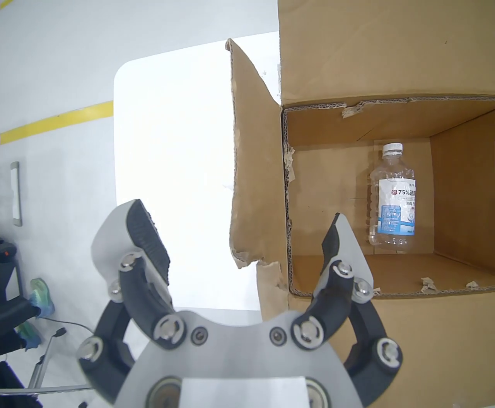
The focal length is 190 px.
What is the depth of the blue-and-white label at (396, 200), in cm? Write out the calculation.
Actual size ~ 9.2 cm
Opposite edges: (395, 234), (397, 178)
Size in the image = sqrt((397 - 395)**2 + (234 - 178)**2) = 56 px
Depth = focal length * actual size / size in the image = 190 * 9.2 / 56 = 31.2 cm
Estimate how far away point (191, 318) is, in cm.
6.3
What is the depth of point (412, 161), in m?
0.34
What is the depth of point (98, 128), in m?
1.13
